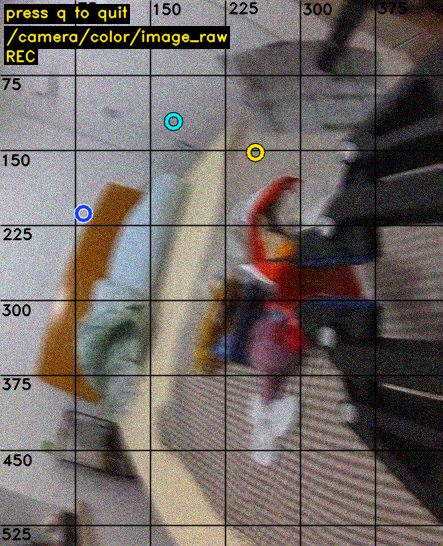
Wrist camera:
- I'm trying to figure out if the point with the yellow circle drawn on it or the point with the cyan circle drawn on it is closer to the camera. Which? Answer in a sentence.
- The point with the yellow circle drawn on it is in front.
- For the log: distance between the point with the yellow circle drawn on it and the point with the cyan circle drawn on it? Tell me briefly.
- Close to 56.1 inches.
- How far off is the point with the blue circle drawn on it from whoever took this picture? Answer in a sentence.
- I'd estimate 73.1 inches.
